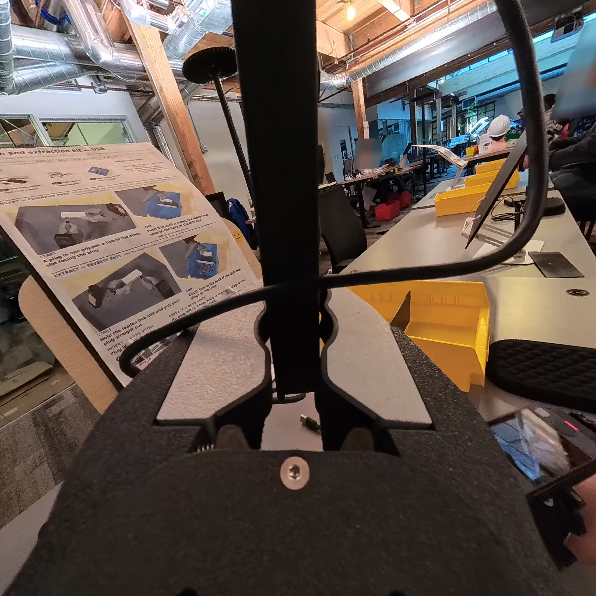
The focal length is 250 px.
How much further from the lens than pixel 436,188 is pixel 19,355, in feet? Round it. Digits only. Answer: 3
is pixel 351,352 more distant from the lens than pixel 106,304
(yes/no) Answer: No
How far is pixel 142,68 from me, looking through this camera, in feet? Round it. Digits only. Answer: 8
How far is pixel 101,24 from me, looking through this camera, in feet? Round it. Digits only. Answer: 8
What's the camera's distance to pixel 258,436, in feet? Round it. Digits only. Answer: 1
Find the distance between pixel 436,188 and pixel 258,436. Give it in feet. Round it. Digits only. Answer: 9
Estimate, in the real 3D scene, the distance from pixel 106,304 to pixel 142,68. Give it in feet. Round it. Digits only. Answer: 11
